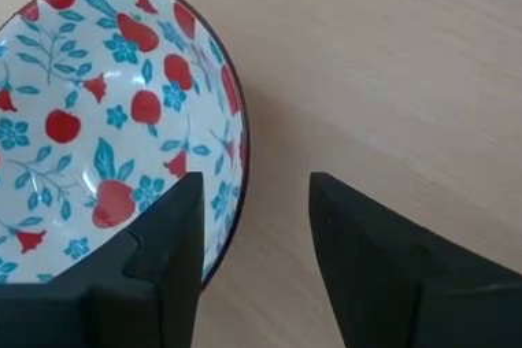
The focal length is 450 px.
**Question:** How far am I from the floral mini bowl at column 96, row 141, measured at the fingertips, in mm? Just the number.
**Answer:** 85

